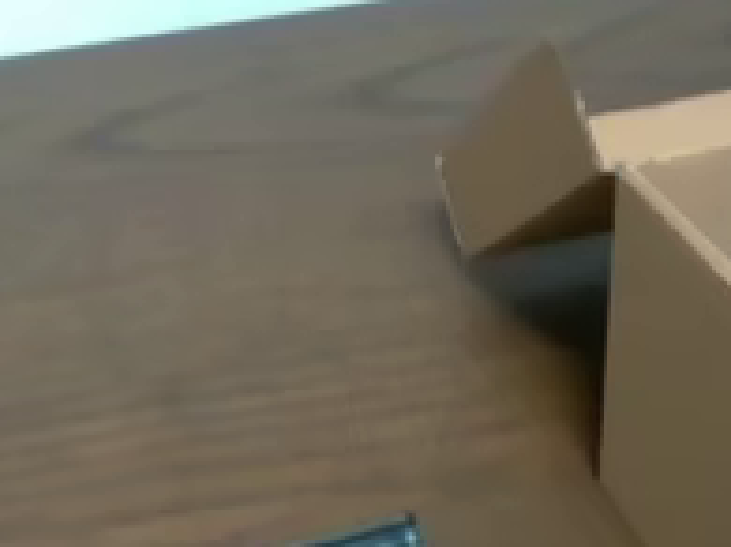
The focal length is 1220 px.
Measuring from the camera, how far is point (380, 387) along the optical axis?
0.38m

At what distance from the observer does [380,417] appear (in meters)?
0.36

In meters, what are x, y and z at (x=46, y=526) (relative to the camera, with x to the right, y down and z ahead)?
(-0.086, 0.070, 0.336)

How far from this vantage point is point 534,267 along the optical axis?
1.397 feet

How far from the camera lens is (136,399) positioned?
1.242 ft

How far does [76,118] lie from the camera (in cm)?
53.9

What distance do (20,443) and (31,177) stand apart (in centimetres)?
16.1

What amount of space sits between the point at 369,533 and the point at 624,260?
0.10 metres

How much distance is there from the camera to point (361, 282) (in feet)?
1.39

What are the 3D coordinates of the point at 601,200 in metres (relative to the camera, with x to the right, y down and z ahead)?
(0.060, -0.018, 0.308)

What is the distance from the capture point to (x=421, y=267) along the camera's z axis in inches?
16.93

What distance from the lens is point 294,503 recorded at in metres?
0.34

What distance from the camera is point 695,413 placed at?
0.26 m

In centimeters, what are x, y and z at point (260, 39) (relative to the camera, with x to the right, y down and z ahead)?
(-4.8, -10.9, 59.7)
